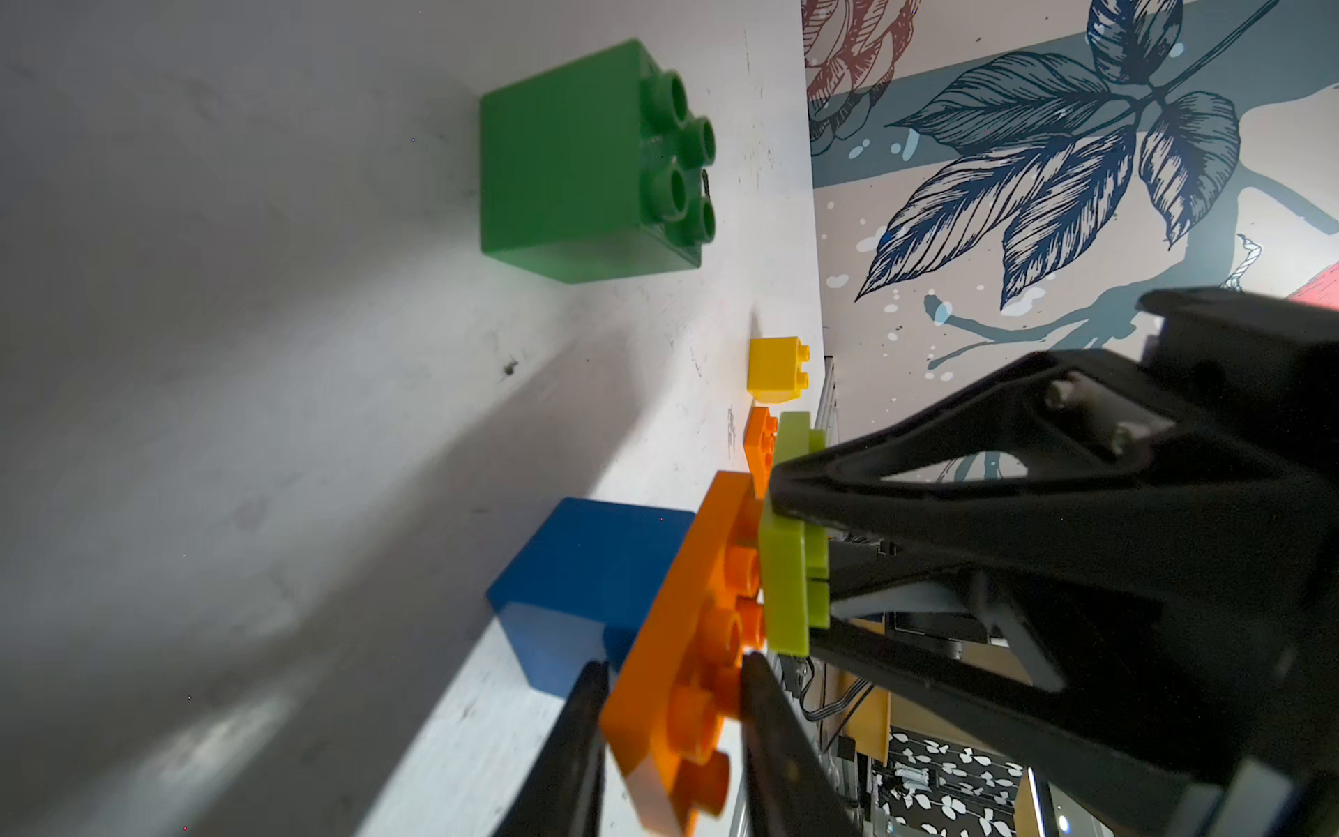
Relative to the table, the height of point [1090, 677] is 115 mm.
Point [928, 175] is 114 mm above the table.
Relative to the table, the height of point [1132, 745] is 115 mm.
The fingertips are 39 mm off the table.
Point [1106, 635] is 120 mm above the table.
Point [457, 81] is 0 mm above the table.
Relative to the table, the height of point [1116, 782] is 113 mm.
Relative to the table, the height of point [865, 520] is 75 mm.
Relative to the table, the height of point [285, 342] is 0 mm.
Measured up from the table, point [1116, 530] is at 111 mm.
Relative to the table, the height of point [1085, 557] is 107 mm.
